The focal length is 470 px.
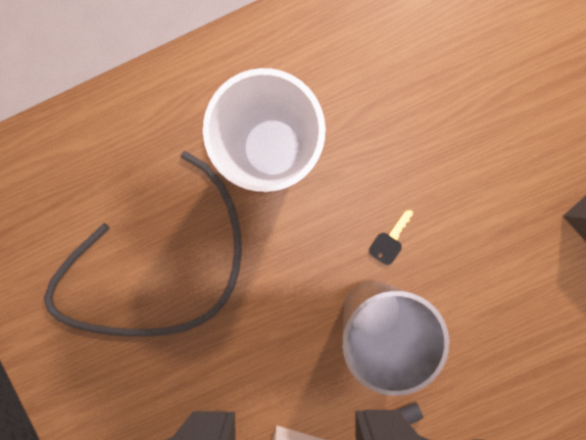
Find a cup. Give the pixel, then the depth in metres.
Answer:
(264, 129), 0.379 metres

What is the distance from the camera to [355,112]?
1.253ft

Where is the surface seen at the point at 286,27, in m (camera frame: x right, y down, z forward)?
(-0.005, -0.153, 0.378)

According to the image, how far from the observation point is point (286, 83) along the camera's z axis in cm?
27.7

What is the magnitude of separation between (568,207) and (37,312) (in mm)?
444

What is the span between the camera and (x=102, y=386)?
0.396 meters

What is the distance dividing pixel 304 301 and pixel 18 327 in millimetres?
239

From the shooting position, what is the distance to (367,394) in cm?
39.6

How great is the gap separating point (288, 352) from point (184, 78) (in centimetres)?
23.8

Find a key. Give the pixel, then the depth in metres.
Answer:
(389, 242), 0.385 metres

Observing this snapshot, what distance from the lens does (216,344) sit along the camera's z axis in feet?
1.292

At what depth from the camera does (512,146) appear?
0.383 metres

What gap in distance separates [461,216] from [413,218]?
3.9 centimetres

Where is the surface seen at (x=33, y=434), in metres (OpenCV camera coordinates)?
(-0.377, 0.313, 0.688)

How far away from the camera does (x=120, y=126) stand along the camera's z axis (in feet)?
1.256

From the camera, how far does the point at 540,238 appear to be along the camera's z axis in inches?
15.27
